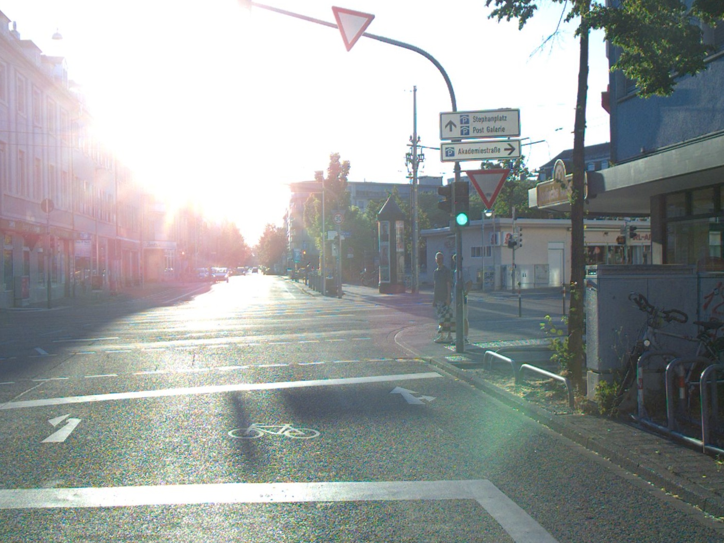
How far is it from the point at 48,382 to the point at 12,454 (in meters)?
4.72

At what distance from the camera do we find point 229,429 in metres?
8.15

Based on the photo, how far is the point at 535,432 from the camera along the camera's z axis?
26.3 feet

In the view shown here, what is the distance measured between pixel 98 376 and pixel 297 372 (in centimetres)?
292

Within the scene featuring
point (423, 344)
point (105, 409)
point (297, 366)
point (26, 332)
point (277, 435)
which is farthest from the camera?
point (26, 332)

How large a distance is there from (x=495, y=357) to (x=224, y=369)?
13.9ft

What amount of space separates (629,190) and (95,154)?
157 ft

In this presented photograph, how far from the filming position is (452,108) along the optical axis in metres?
15.9

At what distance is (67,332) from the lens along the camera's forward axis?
21039 millimetres

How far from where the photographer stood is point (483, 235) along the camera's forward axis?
5072 centimetres

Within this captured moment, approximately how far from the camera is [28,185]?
4043cm

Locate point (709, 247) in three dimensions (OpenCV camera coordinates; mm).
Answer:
(9196, -599, 21989)

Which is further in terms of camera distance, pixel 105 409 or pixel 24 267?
pixel 24 267

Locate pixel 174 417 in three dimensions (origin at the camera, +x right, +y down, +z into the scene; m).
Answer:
(-1.98, 1.47, 8.75)

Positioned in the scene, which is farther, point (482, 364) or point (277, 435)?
point (482, 364)

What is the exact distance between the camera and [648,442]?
23.5ft

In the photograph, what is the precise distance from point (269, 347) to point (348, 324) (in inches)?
253

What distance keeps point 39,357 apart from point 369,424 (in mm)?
8829

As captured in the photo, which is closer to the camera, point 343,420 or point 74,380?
point 343,420

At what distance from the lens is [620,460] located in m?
7.05

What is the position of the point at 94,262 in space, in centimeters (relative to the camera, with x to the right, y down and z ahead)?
(-1806, -58, 5575)

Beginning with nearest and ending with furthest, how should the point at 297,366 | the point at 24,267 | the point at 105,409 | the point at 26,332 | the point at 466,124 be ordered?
the point at 105,409
the point at 297,366
the point at 466,124
the point at 26,332
the point at 24,267

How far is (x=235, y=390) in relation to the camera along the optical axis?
1059 cm
